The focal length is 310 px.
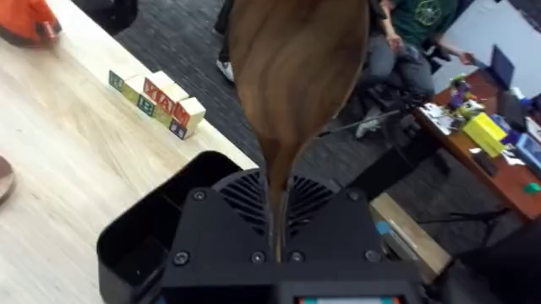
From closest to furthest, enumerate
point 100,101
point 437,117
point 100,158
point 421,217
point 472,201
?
1. point 100,158
2. point 100,101
3. point 437,117
4. point 421,217
5. point 472,201

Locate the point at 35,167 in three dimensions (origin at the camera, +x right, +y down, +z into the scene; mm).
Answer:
(-280, 24, 363)

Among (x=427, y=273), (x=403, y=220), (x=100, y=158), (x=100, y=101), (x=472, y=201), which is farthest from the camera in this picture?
(x=472, y=201)

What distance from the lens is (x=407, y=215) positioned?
1.811 meters

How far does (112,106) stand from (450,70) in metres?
2.645

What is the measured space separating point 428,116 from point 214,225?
1.294 m

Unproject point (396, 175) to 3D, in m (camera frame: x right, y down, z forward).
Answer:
(0.577, 0.131, 1.466)

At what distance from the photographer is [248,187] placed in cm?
16.9

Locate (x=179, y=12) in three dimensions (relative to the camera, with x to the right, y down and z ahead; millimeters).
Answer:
(-687, -988, 2248)

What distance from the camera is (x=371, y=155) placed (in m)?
2.249

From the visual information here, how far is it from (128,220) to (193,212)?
0.479 feet

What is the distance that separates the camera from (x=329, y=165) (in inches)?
77.18

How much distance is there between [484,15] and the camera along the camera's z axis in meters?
2.212

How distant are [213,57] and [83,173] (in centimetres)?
182.8

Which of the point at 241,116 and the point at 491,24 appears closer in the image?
the point at 241,116

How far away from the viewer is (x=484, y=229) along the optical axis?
231.3 cm

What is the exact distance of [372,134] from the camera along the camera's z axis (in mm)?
2457

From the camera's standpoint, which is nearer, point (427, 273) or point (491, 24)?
point (427, 273)

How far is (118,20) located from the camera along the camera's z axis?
122.6cm

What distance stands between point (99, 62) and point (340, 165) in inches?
66.64

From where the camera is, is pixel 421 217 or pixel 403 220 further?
pixel 421 217

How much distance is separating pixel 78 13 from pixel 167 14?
1804 mm

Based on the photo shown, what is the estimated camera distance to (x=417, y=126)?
9.311 feet
